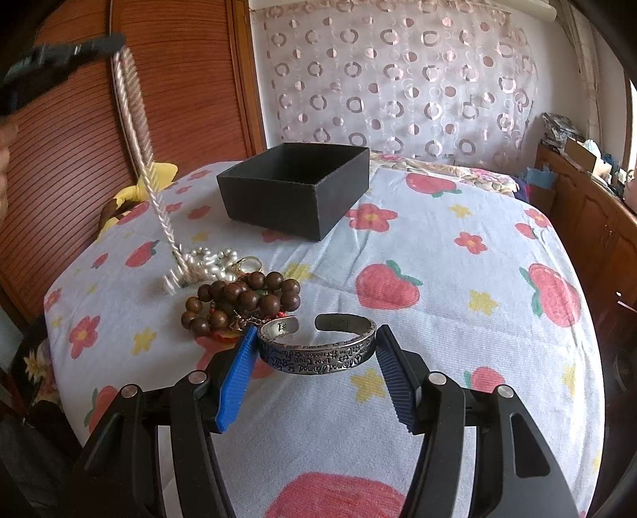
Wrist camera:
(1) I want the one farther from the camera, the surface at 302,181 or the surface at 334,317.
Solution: The surface at 302,181.
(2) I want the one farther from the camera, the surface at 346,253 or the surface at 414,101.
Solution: The surface at 414,101.
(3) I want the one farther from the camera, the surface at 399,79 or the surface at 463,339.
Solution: The surface at 399,79.
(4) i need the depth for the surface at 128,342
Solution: 14.7 cm.
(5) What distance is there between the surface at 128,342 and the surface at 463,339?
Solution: 24.6 cm.
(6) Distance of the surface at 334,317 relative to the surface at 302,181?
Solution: 22.7 cm.
